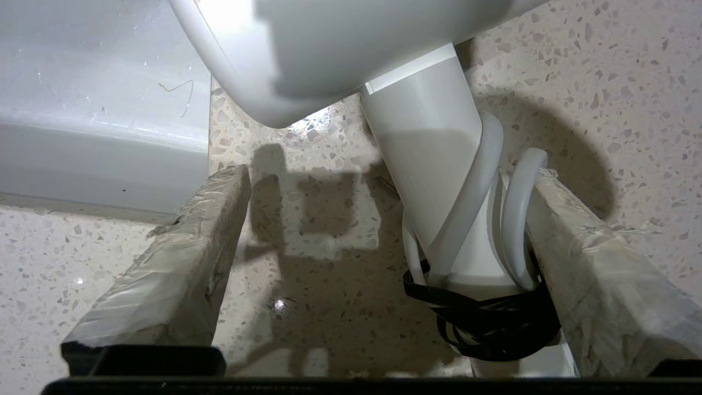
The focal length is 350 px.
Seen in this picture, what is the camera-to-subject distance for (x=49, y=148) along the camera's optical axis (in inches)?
9.40

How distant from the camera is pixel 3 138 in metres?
0.242

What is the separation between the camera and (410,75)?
0.114 m

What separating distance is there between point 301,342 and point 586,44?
0.198 m

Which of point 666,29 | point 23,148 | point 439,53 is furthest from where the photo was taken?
point 23,148

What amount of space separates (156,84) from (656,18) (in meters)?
0.298

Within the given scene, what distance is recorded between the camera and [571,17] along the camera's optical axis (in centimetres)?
15.9

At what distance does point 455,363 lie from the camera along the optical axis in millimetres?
192

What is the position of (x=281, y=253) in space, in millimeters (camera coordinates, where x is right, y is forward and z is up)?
(-36, 173, -25)

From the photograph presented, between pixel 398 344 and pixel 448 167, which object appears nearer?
pixel 448 167

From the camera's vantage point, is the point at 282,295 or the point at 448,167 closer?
the point at 448,167

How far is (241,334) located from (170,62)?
0.646ft

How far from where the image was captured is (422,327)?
18.6 cm

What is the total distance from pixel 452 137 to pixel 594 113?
0.097 m

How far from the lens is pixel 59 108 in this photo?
0.263m

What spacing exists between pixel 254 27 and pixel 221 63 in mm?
13

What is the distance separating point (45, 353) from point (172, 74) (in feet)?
0.608

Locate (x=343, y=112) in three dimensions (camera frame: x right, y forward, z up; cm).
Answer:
(-0.6, 16.2, 4.1)

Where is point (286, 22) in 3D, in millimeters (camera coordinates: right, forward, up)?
(-17, 89, 45)

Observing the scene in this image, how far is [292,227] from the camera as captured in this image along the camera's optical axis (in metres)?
0.171

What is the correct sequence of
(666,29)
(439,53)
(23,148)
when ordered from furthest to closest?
(23,148), (666,29), (439,53)

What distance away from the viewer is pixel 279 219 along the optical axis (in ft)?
0.558

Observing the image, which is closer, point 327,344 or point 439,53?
point 439,53
